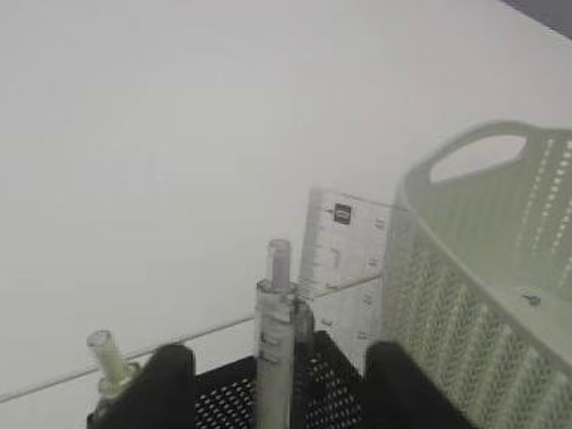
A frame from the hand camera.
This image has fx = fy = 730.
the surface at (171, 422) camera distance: 95 mm
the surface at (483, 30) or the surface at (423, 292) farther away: the surface at (483, 30)
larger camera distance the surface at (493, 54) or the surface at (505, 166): the surface at (493, 54)
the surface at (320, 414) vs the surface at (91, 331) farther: the surface at (91, 331)
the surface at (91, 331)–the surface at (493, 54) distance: 483 mm
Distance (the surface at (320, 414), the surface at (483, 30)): 599 mm
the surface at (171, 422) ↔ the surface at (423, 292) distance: 209 mm
